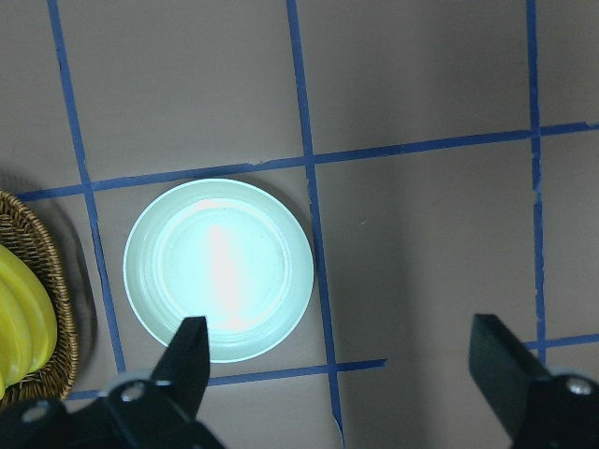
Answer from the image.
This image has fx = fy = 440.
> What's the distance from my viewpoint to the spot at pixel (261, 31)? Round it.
approx. 0.44 m
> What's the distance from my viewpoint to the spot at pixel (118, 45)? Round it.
approx. 0.44 m
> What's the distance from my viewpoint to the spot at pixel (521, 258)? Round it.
approx. 0.48 m
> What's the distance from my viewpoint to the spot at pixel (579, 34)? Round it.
approx. 0.44 m
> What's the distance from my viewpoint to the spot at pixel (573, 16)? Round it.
approx. 0.44 m
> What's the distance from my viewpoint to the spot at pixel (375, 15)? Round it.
approx. 0.44 m
